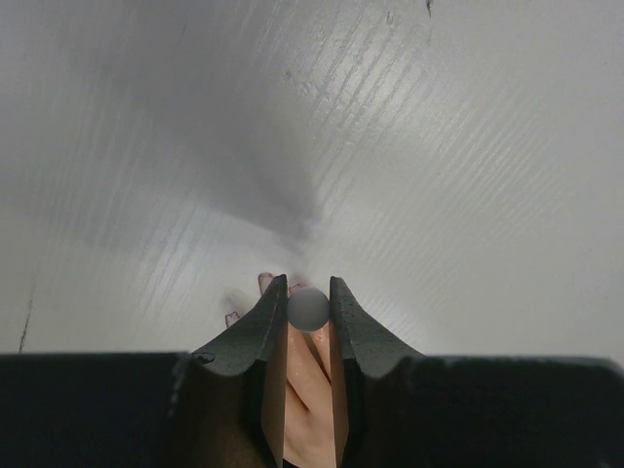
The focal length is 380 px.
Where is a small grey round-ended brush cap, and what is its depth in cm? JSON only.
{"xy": [308, 304], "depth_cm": 12.9}
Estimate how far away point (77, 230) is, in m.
0.15
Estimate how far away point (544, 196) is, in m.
0.17
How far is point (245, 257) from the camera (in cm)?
16.8
